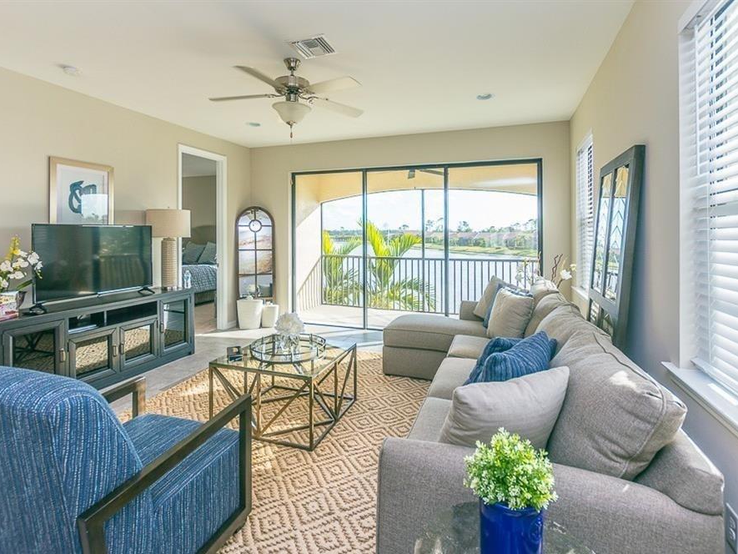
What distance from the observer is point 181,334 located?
15.4ft

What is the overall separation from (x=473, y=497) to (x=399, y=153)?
16.8 ft

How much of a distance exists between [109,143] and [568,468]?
4832mm

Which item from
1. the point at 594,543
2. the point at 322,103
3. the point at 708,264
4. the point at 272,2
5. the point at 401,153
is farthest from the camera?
the point at 401,153

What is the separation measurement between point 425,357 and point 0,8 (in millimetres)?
3878

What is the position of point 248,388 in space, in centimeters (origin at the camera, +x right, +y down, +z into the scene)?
(-94, 87, 328)

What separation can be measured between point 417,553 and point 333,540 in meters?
0.97

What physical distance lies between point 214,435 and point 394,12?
2.61m

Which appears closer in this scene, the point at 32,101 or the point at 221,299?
the point at 32,101

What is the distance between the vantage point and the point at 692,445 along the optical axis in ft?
4.16

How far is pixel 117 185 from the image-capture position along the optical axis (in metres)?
4.37

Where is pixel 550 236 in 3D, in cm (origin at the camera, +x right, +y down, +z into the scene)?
(225, -50, 533)

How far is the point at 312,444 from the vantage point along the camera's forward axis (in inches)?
102

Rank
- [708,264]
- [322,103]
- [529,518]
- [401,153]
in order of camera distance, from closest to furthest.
[529,518] < [708,264] < [322,103] < [401,153]

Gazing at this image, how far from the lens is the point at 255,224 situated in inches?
252

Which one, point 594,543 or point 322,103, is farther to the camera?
point 322,103

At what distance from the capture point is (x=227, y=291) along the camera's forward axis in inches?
242

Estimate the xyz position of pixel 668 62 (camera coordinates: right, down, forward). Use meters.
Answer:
(1.40, -1.00, 2.02)

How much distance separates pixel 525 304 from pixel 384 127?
3.17m

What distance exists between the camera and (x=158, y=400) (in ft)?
11.1

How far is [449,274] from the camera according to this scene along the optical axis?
5.94 meters

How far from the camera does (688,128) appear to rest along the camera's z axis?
1857 millimetres
